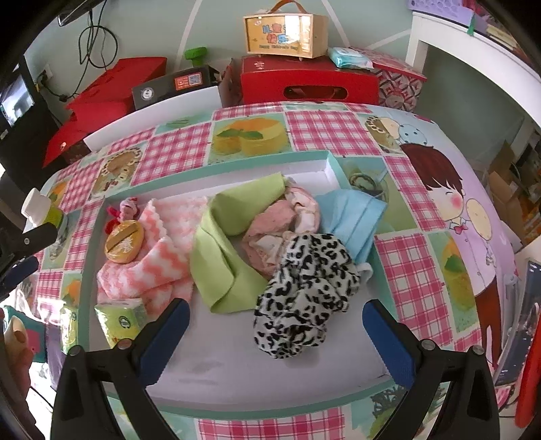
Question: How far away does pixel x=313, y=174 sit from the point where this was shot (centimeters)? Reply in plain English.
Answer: Pixel x=313, y=174 appears at a camera distance of 23.0 centimeters.

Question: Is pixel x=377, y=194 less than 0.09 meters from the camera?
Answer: No

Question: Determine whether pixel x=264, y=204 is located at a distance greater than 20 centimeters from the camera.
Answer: No

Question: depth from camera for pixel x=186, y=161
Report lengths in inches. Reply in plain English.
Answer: The camera sees pixel x=186, y=161 at a depth of 10.3 inches.

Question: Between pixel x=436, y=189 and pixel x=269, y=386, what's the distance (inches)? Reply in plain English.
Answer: Going straight from pixel x=436, y=189 to pixel x=269, y=386 covers 11.9 inches.

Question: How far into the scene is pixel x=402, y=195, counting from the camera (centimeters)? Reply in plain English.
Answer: Along the camera's viewing axis, pixel x=402, y=195 is 21.5 centimeters out.

